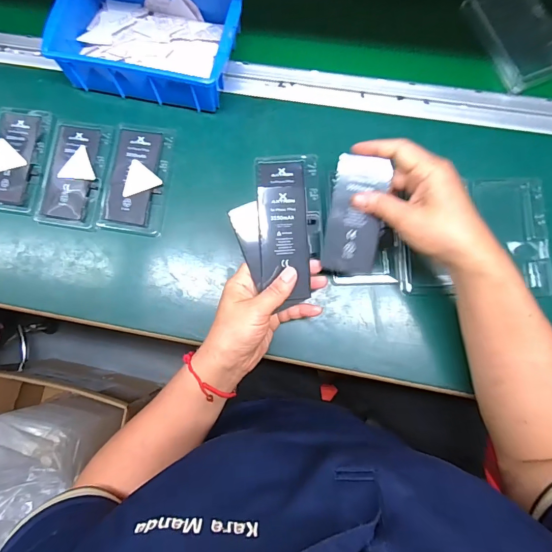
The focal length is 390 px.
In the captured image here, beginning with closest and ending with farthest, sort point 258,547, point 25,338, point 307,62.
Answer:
point 258,547
point 307,62
point 25,338

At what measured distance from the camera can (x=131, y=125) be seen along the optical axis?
43.8 centimetres

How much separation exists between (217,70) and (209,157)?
92 mm

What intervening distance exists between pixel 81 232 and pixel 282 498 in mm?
348

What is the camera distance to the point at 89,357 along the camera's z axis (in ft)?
3.749

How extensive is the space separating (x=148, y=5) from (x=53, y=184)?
24.6cm

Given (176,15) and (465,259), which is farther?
(176,15)

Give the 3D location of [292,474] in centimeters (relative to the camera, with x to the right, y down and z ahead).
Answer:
(1.0, 13.2, 26.6)

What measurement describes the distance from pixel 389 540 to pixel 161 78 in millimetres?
441

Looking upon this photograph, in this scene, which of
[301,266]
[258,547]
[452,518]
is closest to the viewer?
[258,547]

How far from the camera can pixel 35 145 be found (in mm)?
432

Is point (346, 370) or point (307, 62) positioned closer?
point (346, 370)

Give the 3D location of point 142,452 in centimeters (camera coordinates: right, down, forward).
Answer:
(-12.8, 16.7, 36.2)

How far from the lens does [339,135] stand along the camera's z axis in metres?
0.458

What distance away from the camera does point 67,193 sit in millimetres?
427

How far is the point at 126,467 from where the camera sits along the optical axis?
0.356 meters

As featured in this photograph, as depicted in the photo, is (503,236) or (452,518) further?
(503,236)

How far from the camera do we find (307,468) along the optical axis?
27.3 cm

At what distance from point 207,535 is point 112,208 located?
34.1cm

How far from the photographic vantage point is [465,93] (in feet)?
1.545

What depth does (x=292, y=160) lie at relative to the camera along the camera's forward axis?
0.440 metres

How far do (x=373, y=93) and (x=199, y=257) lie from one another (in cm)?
28.5

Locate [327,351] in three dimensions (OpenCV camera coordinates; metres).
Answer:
(0.053, 0.080, 0.428)
